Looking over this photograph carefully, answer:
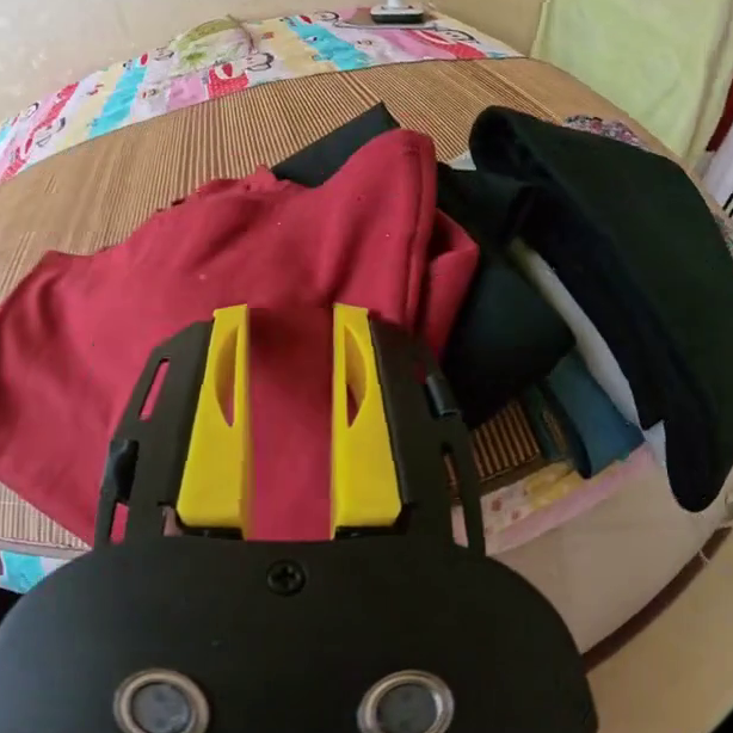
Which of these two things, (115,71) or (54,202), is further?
(115,71)

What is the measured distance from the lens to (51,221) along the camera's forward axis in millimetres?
449

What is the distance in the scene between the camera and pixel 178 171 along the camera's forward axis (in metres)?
0.514

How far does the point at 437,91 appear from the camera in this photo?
0.666 meters

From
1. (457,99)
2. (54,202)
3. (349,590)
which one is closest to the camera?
(349,590)

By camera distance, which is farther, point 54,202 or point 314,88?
point 314,88

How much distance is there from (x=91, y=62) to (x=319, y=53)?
3.966 ft

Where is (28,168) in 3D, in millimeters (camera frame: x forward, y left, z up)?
(530, 978, 572)

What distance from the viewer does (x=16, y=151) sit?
57.8 centimetres

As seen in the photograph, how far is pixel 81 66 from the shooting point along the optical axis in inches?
30.22

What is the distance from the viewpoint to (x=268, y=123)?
585 mm

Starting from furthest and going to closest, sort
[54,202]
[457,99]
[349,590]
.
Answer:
1. [457,99]
2. [54,202]
3. [349,590]

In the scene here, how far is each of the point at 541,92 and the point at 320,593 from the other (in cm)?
116.0

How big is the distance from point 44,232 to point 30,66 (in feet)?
4.851

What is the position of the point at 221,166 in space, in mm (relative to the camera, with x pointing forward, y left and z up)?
(520, 261, 378)

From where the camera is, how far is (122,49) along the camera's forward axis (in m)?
0.816

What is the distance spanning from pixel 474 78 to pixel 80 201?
106.9 centimetres

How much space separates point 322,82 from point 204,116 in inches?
12.80

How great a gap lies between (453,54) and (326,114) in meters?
0.623

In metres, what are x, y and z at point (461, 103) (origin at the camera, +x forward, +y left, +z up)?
(0.644, -0.265, 0.598)

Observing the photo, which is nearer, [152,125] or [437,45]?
[152,125]

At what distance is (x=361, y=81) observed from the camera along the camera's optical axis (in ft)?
2.228

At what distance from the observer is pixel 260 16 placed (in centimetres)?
98.2
